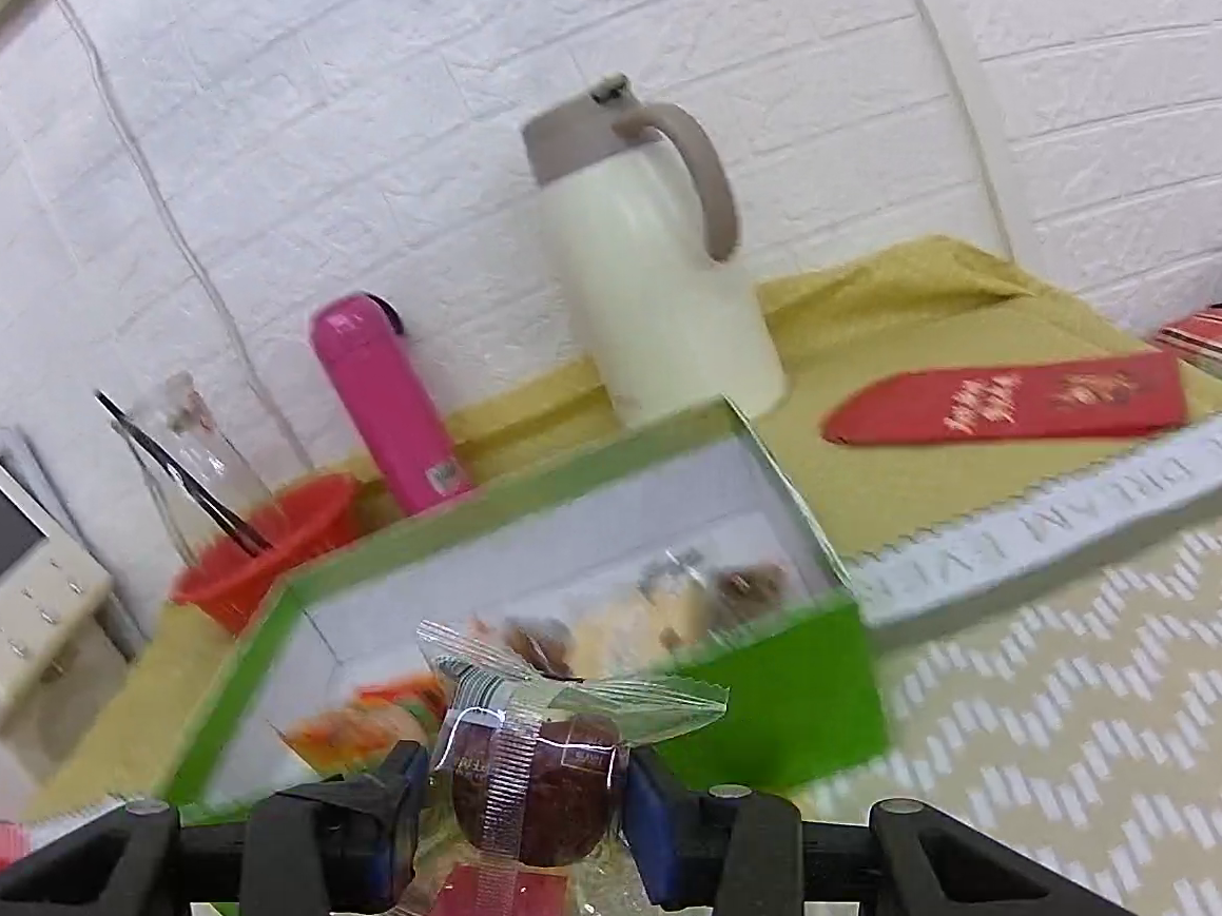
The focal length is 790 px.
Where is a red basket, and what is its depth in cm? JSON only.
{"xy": [232, 580], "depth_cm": 54.7}
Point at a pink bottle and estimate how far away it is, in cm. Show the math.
Location: (354, 333)
Endpoints: (353, 421), (422, 386)
Size in the image = sqrt((422 - 353)^2 + (421 - 386)^2) = 77 px
True size ≈ 5.9 cm
Distance = focal length * true size / size in the image = 790 * 5.9 / 77 = 60.5 cm
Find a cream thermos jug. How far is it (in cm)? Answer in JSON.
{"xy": [636, 195], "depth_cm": 46.9}
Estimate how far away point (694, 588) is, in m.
0.28
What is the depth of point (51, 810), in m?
0.49
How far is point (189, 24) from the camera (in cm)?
51.4
